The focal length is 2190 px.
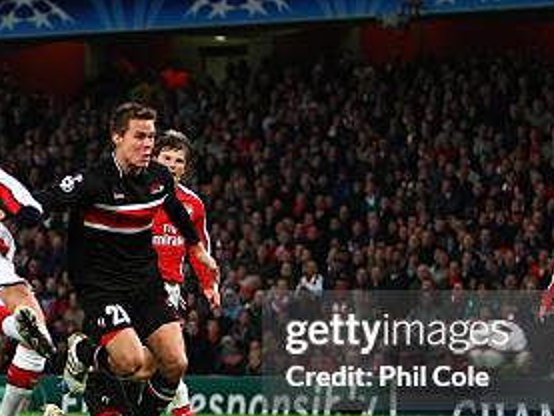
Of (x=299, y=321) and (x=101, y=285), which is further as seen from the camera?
(x=299, y=321)

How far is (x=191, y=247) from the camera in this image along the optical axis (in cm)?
1657

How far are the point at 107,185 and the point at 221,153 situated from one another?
23.6 m

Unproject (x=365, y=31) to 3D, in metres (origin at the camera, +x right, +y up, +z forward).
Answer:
(1.76, 3.54, 43.96)

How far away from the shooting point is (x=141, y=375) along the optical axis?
15.1 meters

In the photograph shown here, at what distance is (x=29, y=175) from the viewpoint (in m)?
40.9

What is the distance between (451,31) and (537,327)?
15359mm

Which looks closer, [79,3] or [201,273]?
[201,273]

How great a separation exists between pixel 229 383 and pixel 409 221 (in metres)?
4.35

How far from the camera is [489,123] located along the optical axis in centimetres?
3673

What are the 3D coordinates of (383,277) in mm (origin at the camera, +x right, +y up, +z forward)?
(1554, -1014, 32264)

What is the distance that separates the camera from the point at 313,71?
133 ft

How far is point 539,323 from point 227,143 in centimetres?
1127

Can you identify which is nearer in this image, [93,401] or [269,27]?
[93,401]

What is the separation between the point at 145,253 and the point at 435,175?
66.9 ft

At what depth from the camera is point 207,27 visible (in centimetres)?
4041

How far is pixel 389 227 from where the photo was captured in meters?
34.8

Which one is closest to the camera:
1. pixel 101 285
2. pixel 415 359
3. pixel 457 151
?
pixel 101 285

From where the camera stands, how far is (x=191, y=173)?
38.4 metres

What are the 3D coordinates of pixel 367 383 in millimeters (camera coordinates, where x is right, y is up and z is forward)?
(1228, -2392, 30003)

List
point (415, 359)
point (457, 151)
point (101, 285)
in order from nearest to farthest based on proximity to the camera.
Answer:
point (101, 285) → point (415, 359) → point (457, 151)

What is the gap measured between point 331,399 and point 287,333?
1193 millimetres

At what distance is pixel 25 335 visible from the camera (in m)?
13.4
